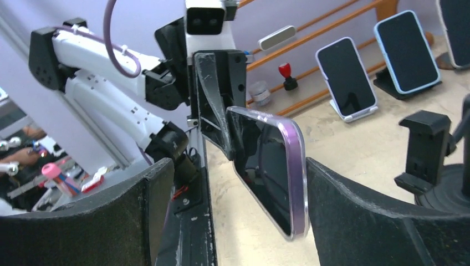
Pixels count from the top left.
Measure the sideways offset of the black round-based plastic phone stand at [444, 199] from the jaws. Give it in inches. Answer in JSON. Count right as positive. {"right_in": 9.9}
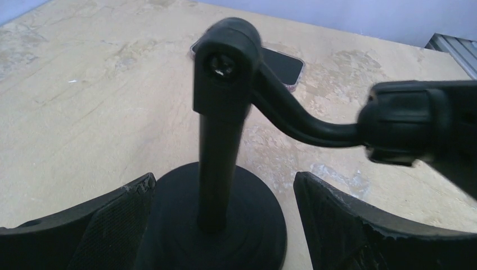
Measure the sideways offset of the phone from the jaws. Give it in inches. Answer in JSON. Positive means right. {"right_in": 2.7}
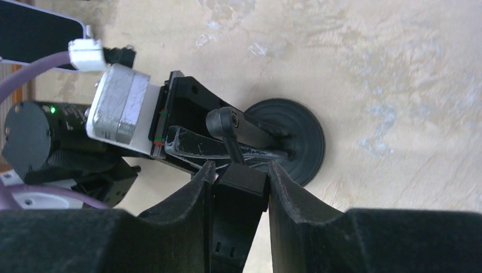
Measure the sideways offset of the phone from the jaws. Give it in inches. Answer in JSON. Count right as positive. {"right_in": -10.7}
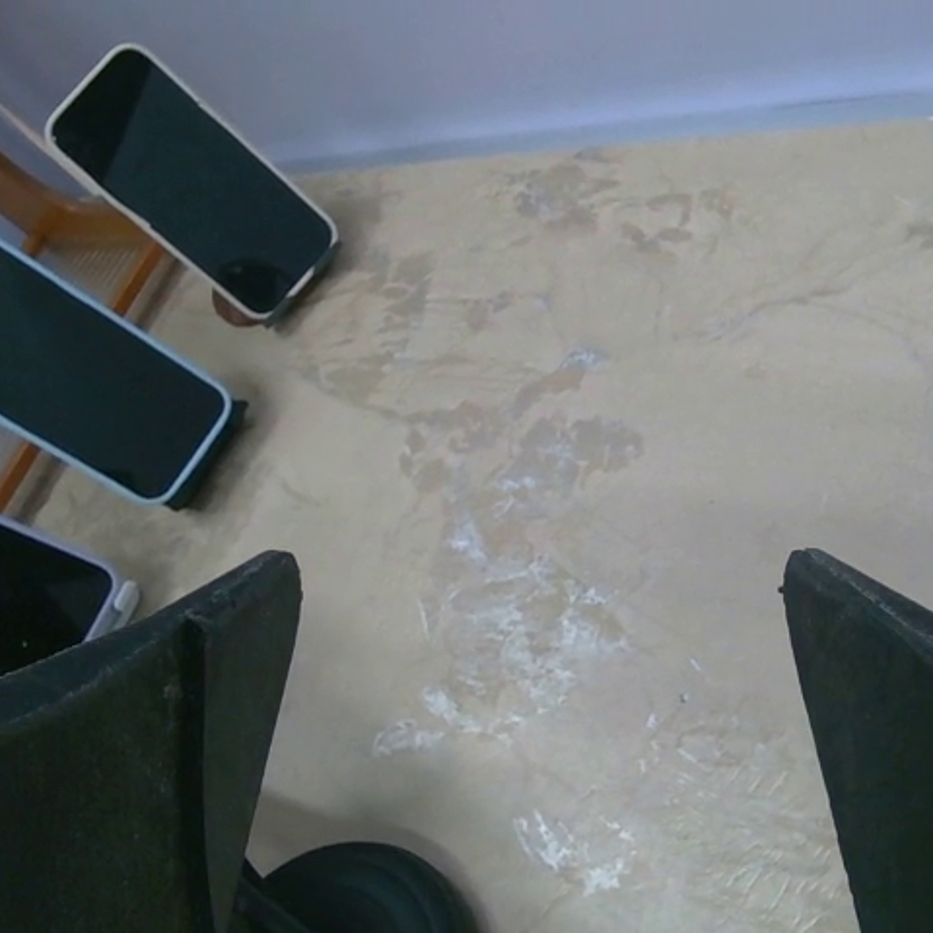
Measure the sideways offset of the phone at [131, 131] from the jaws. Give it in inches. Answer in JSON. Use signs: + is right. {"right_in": -8.8}
